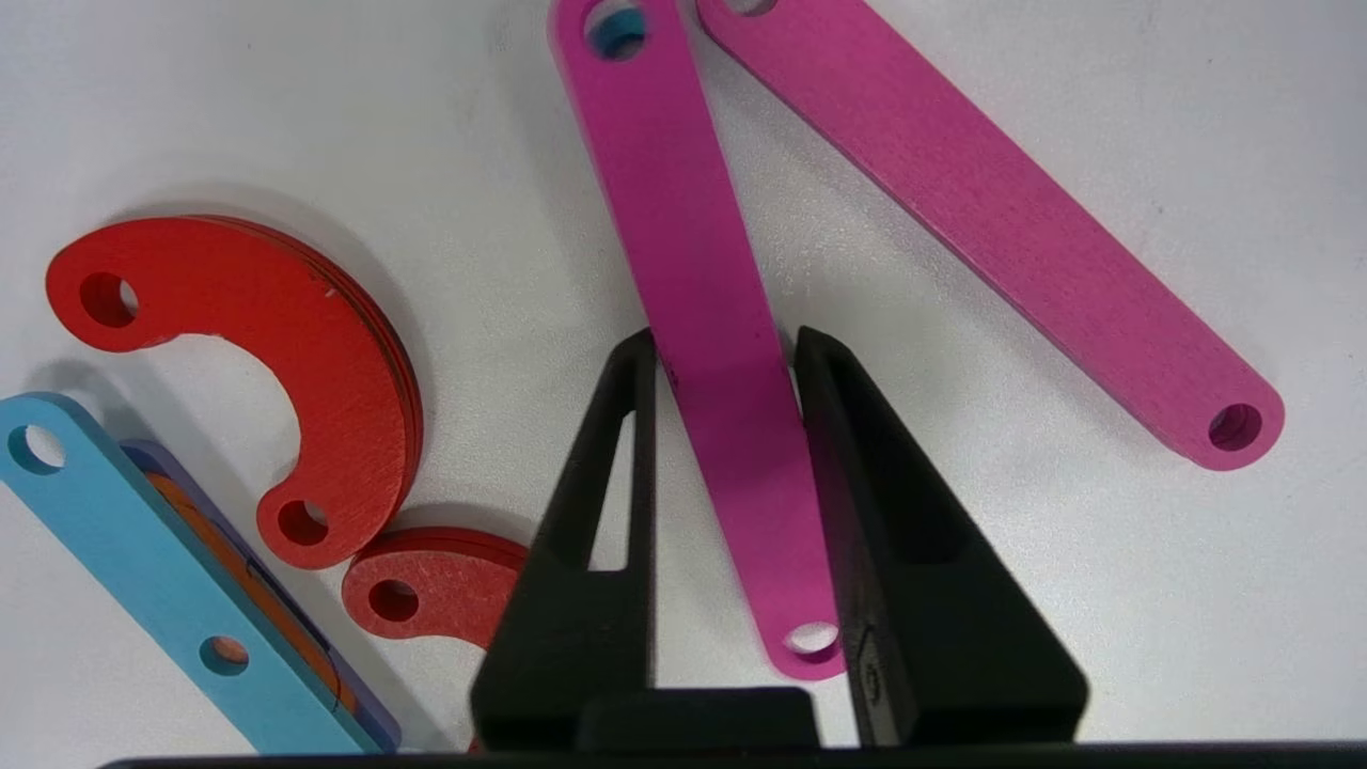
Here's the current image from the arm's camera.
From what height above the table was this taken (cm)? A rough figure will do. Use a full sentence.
The lens's height over the table is 12 cm.
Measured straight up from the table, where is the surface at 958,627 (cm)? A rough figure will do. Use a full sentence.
Relative to the table, the height of the surface at 958,627 is 6 cm.
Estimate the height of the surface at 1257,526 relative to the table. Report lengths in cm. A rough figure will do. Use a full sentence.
Relative to the table, the height of the surface at 1257,526 is 0 cm.
